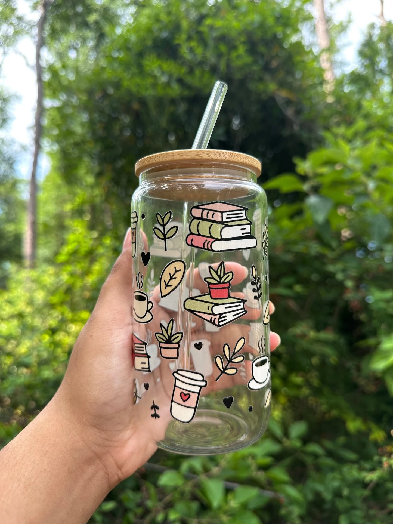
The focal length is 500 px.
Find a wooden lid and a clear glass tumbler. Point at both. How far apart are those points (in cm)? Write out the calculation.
Wooden lid: pixel (198, 160), depth ≈ 24.6 cm
Clear glass tumbler: pixel (200, 300), depth ≈ 25.7 cm
Gap in the image plane ≈ 6.9 cm
Depth gap = 25.7 - 24.6 = 1.1 cm
Total distance = √(gap in the image plane² + depth gap²) = √(6.9² + 1.1²) = 7.0 cm
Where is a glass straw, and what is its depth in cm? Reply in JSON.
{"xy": [210, 116], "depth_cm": 28.4}
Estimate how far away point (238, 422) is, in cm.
28.8
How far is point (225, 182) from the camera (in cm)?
26.2
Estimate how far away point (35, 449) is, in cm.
26.9
